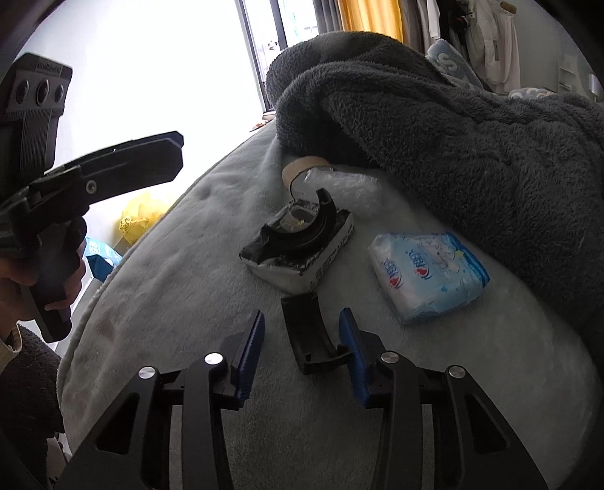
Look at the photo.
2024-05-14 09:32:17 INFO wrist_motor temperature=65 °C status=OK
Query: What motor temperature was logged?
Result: 65 °C
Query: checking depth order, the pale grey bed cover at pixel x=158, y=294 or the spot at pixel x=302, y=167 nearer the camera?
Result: Of the pale grey bed cover at pixel x=158, y=294 and the spot at pixel x=302, y=167, the shallower in depth is the pale grey bed cover.
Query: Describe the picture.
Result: A black gripper reaches toward a small black plastic piece on grey fabric, with a tissue pack, a small box with a black curved part on it and a clear plastic item nearby, while a hand holds another black device at the left.
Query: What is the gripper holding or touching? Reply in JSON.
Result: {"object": "small curved black plastic piece", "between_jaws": true, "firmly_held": "unclear"}
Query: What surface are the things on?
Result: They are on a soft grey fabric cover, with a fluffy dark grey blanket behind them.
